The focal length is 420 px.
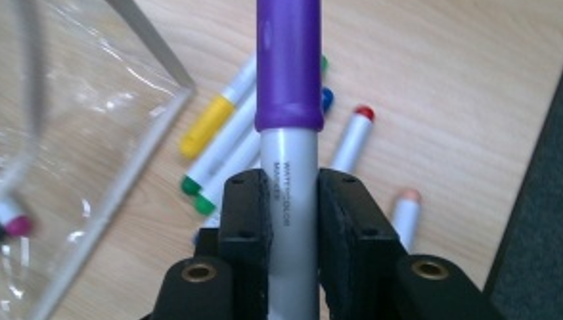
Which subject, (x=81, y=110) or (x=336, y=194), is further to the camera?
(x=81, y=110)

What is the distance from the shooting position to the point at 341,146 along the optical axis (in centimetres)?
28.4

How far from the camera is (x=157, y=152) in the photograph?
0.942 feet

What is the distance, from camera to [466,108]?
296 mm

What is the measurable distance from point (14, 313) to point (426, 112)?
1.005ft

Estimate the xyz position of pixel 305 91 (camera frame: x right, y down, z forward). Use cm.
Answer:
(0.6, -1.7, 10.4)

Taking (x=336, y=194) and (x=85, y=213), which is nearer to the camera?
(x=336, y=194)

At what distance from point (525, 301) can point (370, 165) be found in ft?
2.65

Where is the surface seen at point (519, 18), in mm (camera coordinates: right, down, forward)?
(173, -103, 316)

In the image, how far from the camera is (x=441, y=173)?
0.929 feet

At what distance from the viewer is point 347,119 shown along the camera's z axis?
29.5 cm

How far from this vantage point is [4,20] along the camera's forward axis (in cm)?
31.8

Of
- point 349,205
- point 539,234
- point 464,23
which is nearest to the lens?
point 349,205

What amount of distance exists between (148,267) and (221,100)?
121 millimetres

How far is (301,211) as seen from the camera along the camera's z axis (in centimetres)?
10.1

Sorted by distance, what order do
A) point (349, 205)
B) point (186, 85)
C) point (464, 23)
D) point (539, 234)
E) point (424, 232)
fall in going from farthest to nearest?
point (539, 234), point (464, 23), point (186, 85), point (424, 232), point (349, 205)

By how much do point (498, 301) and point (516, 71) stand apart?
0.74m

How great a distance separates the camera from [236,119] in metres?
0.28

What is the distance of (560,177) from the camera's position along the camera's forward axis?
963 millimetres

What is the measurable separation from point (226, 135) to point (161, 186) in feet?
0.19

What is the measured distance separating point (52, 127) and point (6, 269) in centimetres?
10.2

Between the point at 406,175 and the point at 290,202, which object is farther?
the point at 406,175

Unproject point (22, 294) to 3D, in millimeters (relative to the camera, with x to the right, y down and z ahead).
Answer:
(-171, 88, 259)
